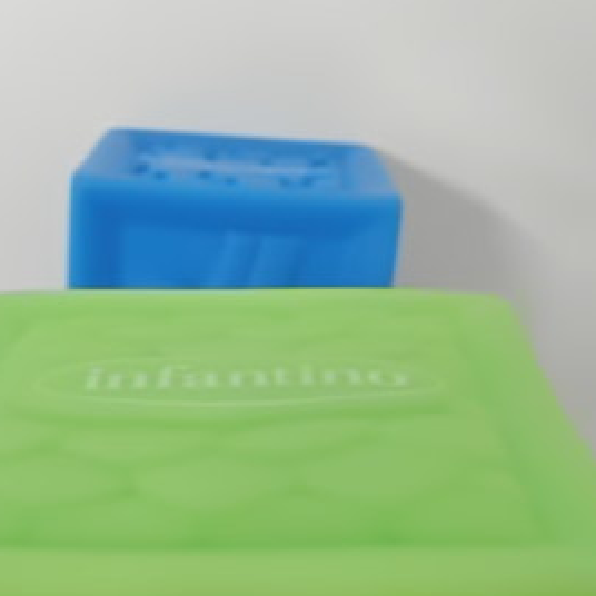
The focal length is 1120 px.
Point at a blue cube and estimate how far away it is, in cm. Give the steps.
Location: (174, 210)
Edge pixels: (72, 207), (399, 214)
Apparent span = √((399 − 72)² + (214 − 207)²) = 327 px
True span ≈ 5.2 cm
Distance = focal length × true span ÷ apparent span = 1120 × 5.2 ÷ 327 = 17.8 cm
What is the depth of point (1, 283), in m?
0.232
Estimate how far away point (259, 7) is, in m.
0.219
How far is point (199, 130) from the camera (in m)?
0.225
